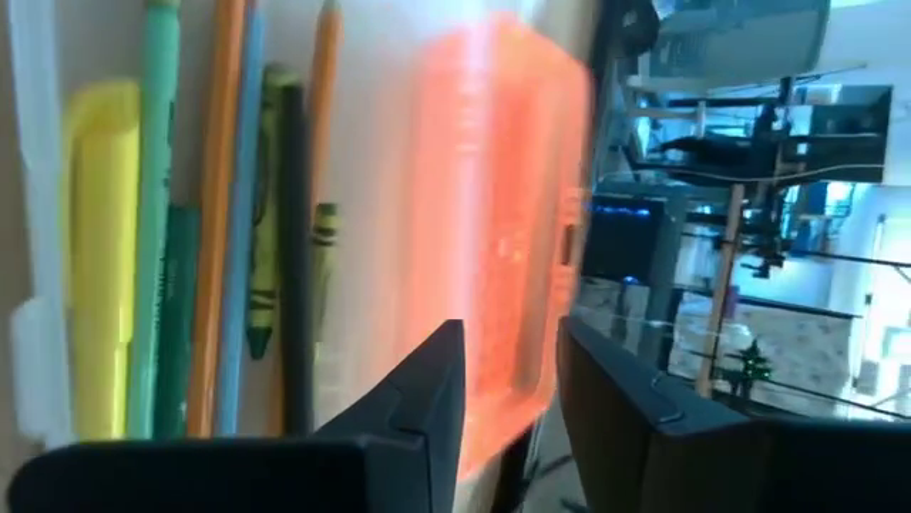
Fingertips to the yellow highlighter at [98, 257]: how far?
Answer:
About 97 millimeters.
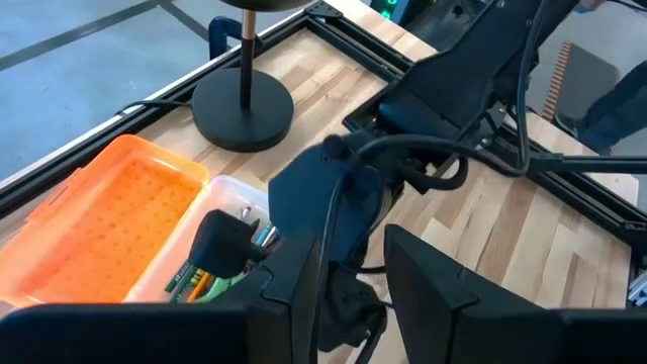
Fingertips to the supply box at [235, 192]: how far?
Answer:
About 370 millimeters.
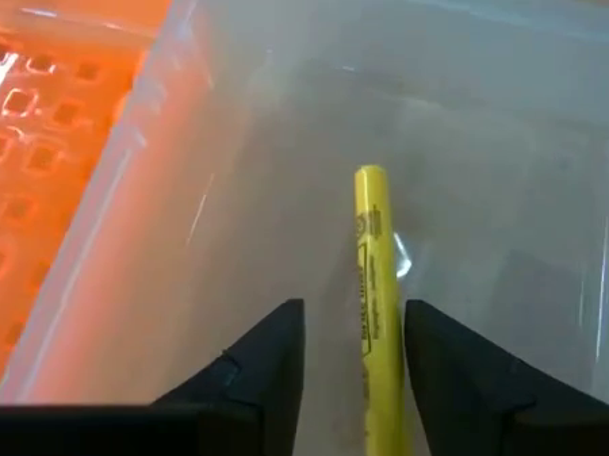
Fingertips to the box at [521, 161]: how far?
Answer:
About 74 millimeters.
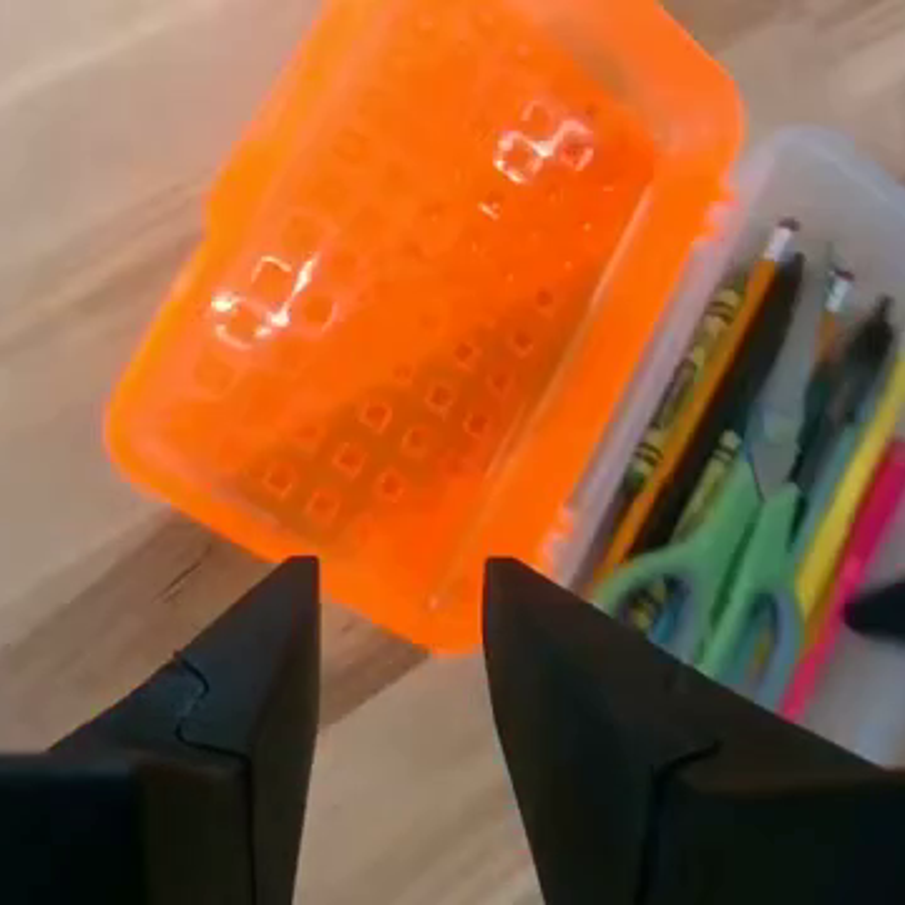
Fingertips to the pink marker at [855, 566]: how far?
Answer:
About 265 millimeters.
